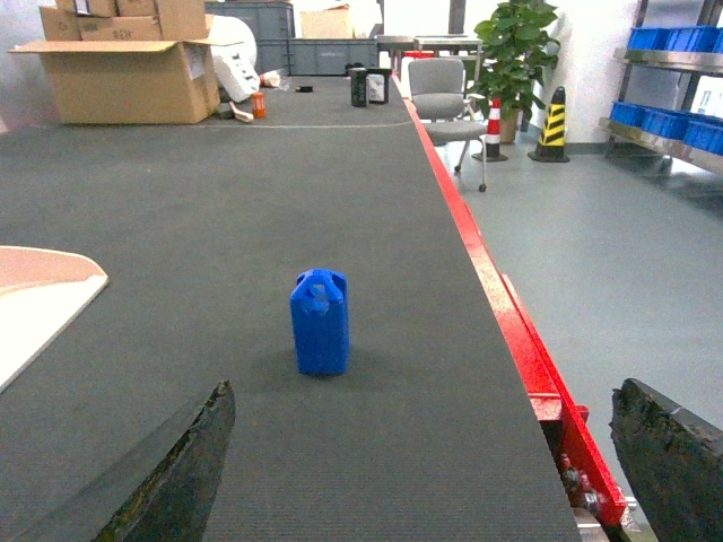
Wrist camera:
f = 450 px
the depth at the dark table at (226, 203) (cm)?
Estimated at 83.6 cm.
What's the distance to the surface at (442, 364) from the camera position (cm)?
42.8 cm from the camera.
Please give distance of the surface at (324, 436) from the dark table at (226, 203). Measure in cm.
Somewhere around 59.4 cm.
